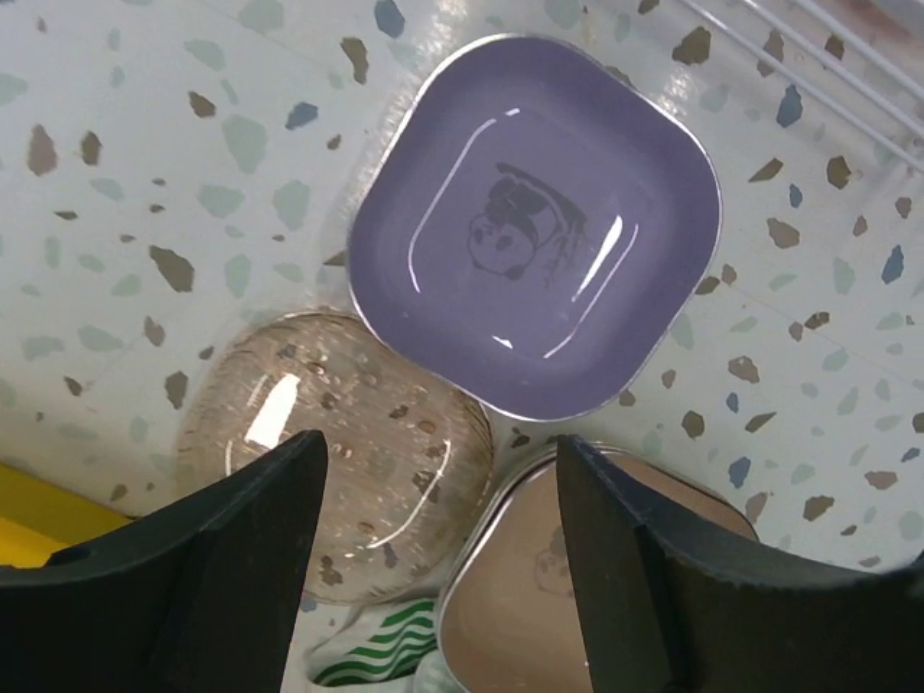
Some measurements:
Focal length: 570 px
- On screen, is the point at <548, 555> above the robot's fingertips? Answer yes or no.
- no
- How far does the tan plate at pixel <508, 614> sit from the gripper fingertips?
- 19.6 centimetres
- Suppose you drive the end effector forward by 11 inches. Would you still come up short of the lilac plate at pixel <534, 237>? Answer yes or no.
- no
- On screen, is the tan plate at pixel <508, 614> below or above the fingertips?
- below
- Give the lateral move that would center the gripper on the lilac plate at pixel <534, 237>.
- right: 4.0 centimetres
